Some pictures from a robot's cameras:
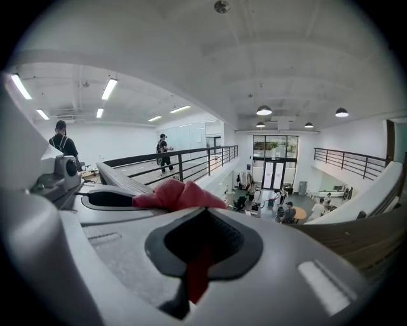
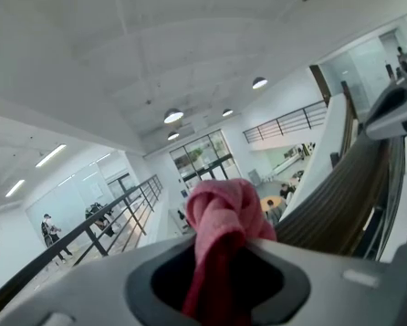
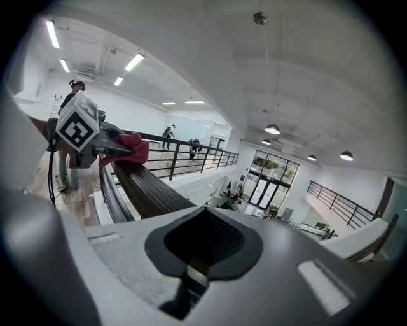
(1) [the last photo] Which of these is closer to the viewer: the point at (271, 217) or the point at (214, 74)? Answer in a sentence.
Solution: In the comparison between the point at (271, 217) and the point at (214, 74), the closer to the camera is the point at (214, 74).
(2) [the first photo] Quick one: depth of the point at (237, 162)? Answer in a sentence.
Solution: The point at (237, 162) sits 5.82 meters from the camera.
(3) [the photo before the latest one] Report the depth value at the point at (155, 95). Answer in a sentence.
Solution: The depth of the point at (155, 95) is 4.33 meters.
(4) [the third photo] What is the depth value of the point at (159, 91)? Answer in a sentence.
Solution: The camera sees the point at (159, 91) at a depth of 5.09 meters.
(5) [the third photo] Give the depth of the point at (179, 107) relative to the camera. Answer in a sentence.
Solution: The depth at the point at (179, 107) is 6.04 meters.
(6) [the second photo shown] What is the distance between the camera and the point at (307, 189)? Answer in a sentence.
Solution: The camera is separated from the point at (307, 189) by 1.95 meters.
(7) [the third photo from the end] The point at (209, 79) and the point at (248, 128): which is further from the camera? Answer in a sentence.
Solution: Of the point at (209, 79) and the point at (248, 128), the more remote from the camera is the point at (248, 128).
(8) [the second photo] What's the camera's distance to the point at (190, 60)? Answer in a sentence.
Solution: From the lens, the point at (190, 60) is about 3.46 meters away.
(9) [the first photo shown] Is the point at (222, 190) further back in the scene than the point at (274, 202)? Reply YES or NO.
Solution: NO
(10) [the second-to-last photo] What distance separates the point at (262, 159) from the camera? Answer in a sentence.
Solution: The estimated depth of the point at (262, 159) from the camera is 8.82 meters.
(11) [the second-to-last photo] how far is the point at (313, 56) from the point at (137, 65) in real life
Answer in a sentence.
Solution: The point at (313, 56) lies at a distance from the point at (137, 65) of about 4.89 meters.
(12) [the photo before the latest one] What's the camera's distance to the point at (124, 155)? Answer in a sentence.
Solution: The point at (124, 155) appears at a camera distance of 4.03 meters.
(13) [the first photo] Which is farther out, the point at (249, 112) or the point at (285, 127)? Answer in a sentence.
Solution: Checking the point at (249, 112) against the point at (285, 127), the farther from the camera turns out to be the point at (249, 112).
